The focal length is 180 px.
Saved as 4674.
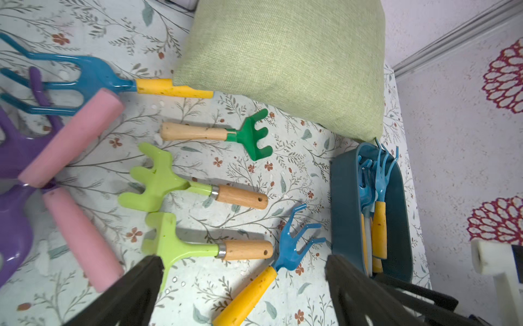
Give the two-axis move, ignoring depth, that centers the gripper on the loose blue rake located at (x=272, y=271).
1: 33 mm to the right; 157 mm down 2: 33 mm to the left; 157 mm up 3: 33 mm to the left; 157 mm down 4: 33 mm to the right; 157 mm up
1
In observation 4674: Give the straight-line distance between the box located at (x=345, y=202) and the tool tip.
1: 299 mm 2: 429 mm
1
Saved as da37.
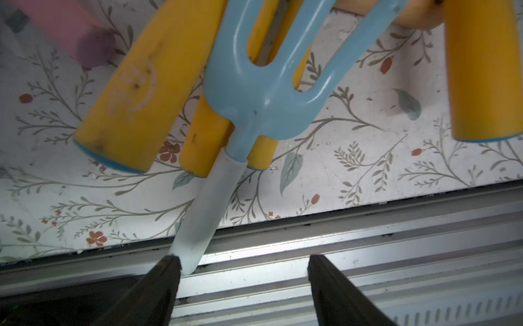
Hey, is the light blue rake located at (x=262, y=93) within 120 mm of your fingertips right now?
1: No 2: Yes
2
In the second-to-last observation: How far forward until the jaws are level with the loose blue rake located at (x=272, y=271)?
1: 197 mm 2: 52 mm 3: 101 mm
3
